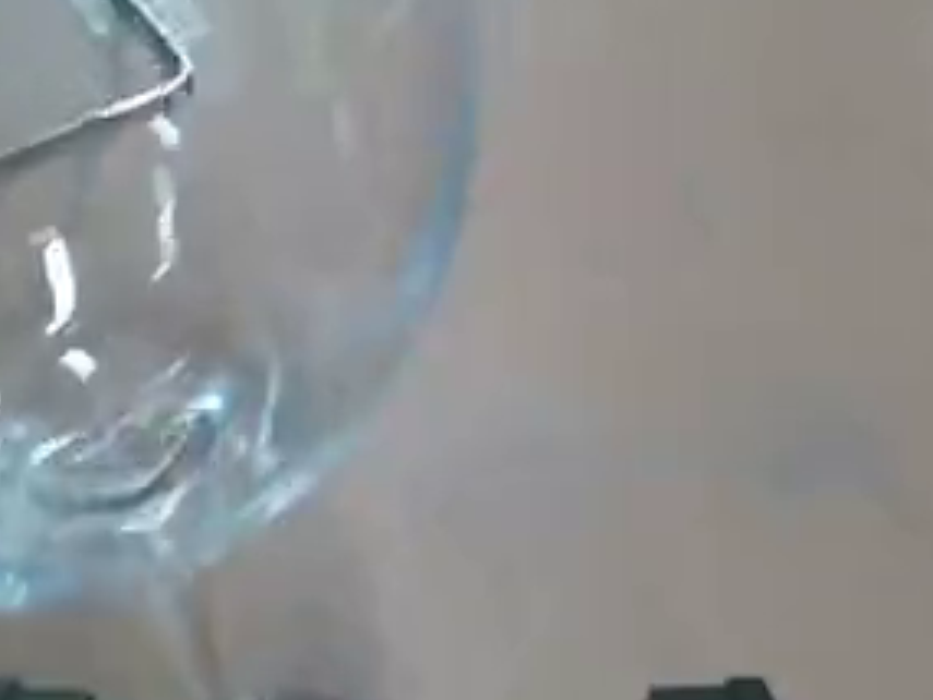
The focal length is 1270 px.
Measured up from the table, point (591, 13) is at 0 cm.
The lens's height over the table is 19 cm.
